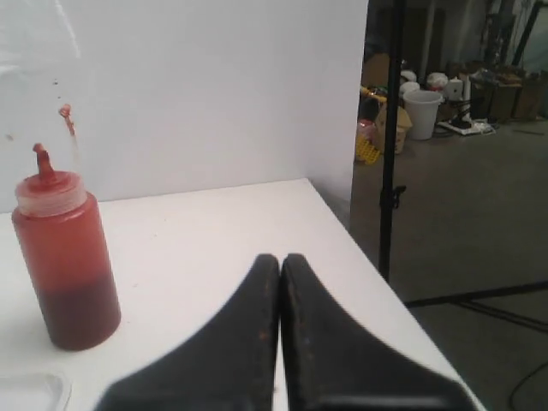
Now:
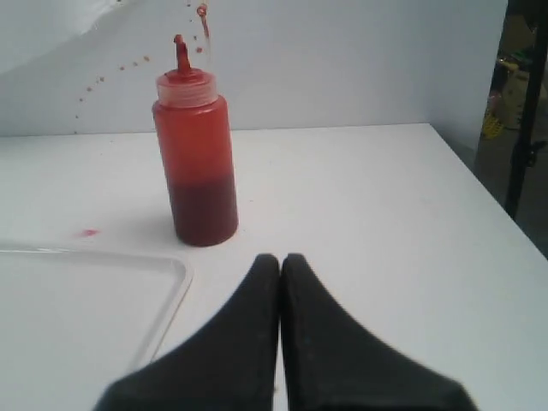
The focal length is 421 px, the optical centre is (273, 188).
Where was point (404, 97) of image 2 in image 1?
[282, 157]
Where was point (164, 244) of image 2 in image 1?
[37, 354]
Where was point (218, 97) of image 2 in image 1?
[87, 196]
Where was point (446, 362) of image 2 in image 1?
out of view
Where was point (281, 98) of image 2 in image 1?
[164, 166]
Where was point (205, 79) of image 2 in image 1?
[70, 183]
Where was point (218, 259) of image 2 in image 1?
[100, 362]
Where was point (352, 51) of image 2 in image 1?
[229, 120]
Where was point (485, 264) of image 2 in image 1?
hidden
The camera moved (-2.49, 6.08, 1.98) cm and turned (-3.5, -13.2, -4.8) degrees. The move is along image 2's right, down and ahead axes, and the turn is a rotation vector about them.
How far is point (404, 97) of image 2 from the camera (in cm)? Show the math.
Same point in image 1: (282, 157)
Lens distortion: small
With the camera's turn undone = (282, 157) rotated by (3.5, 13.2, 4.8) degrees = (385, 135)
Parallax in y = 135 - 97 = 38 px
Pixels from centre = 135 - 188 = -53 px
Depth = (focal length × move down - pixels from centre × move ahead) / parallax = (421 × 6.08 - (-53) × 1.98) / 38 = (2559.68 - (-104.94)) / 38 = 2664.62 / 38 = 70.1 cm
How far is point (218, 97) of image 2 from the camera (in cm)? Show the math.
Same point in image 1: (87, 196)
Lens distortion: small
With the camera's turn undone = (87, 196) rotated by (3.5, 13.2, 4.8) degrees = (195, 160)
Parallax in y = 160 - 97 = 63 px
Pixels from centre = 160 - 188 = -28 px
Depth = (focal length × move down - pixels from centre × move ahead) / parallax = (421 × 6.08 - (-28) × 1.98) / 63 = (2559.68 - (-55.44)) / 63 = 2615.12 / 63 = 41.5 cm
